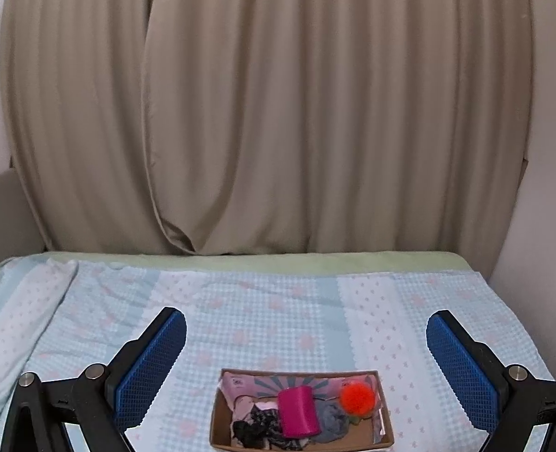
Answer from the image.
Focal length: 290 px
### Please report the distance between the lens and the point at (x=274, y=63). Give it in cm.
75.7

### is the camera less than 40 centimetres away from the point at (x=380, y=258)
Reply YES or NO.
NO.

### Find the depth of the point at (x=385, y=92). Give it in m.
0.793

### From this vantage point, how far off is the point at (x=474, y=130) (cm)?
80.4

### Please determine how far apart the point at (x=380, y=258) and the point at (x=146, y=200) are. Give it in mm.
874

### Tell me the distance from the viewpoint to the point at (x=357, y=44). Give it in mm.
726

